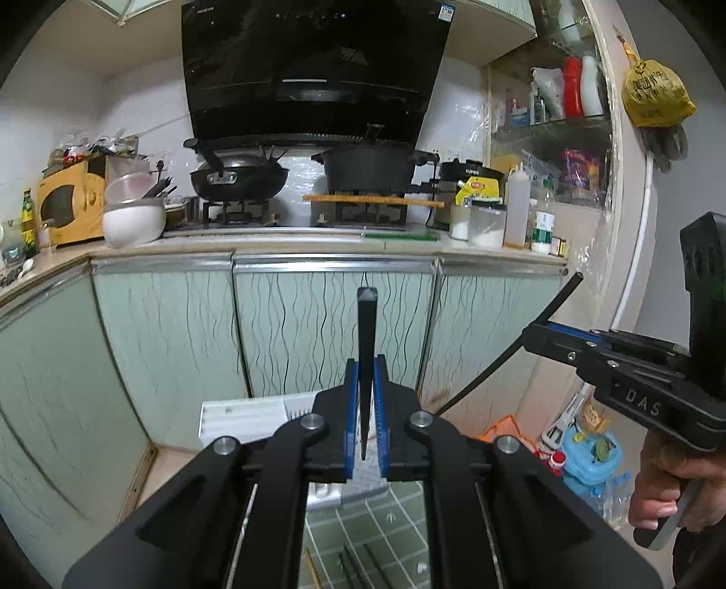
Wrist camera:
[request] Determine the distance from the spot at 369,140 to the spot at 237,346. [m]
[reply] about 0.721 metres
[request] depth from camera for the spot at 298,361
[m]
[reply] about 0.648 metres
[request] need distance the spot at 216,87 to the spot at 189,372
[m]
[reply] about 0.939 metres
